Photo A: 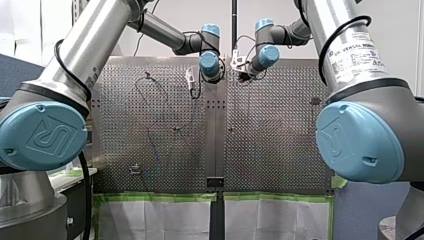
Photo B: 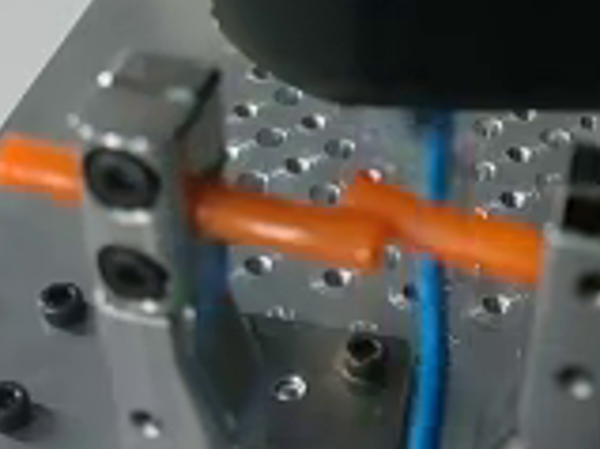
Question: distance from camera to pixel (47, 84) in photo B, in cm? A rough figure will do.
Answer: 34cm

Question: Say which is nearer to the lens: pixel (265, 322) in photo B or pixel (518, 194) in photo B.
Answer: Pixel (265, 322) in photo B

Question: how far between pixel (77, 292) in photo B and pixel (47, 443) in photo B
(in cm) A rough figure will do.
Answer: 4cm

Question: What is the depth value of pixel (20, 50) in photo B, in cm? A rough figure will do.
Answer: 150cm

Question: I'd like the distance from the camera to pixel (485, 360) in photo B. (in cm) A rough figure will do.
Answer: 27cm

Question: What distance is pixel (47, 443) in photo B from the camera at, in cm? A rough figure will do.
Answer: 25cm

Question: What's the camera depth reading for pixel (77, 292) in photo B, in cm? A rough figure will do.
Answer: 28cm

